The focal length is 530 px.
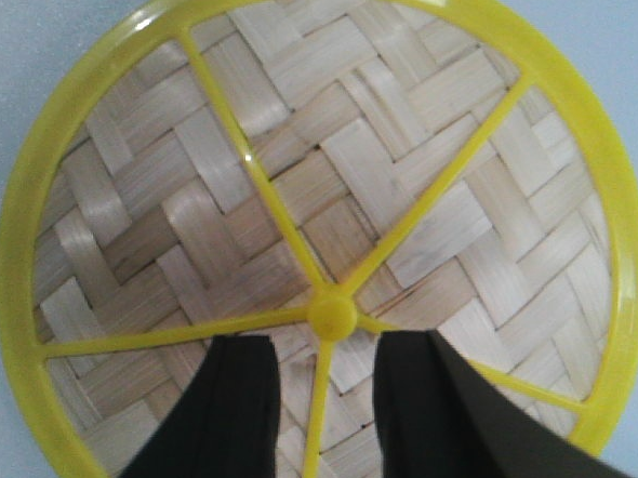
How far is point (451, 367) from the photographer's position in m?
0.094

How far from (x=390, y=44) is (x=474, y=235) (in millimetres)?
65

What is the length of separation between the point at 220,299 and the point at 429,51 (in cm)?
10.1

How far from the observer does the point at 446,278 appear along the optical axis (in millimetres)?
162

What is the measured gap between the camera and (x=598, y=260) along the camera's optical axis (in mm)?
178

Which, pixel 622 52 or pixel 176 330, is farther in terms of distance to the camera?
pixel 622 52

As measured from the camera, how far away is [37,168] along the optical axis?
17.0cm

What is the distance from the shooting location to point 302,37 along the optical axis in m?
0.165

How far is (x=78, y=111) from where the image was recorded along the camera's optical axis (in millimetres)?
168

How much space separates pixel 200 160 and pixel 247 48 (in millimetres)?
38

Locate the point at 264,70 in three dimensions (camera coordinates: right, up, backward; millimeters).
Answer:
(-17, 52, -163)

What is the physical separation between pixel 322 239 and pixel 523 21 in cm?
9.9

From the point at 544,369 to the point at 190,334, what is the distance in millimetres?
113

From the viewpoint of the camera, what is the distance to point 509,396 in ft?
0.566

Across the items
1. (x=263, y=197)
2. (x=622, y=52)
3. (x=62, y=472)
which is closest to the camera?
(x=263, y=197)

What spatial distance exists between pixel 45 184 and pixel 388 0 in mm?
123

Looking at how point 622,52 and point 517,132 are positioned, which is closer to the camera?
point 517,132

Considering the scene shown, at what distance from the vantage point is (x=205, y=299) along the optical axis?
160 mm

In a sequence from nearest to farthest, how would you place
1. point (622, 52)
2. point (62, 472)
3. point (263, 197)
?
point (263, 197) → point (62, 472) → point (622, 52)

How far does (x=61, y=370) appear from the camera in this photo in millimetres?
172

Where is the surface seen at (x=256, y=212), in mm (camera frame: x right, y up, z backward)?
(-18, 8, -157)

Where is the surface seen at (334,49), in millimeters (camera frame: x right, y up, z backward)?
(5, 59, -164)
